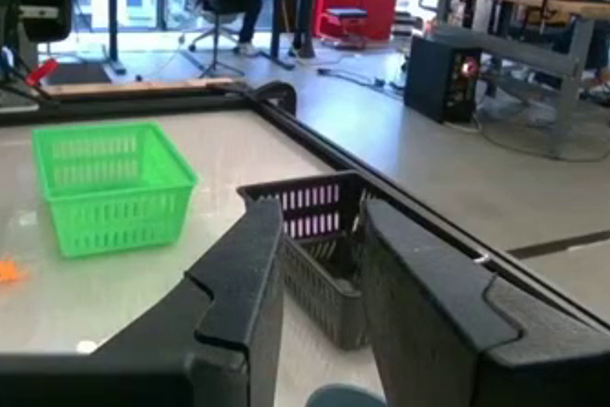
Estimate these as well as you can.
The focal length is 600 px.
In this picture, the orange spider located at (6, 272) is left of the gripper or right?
Left
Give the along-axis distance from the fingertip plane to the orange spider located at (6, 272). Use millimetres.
233 mm
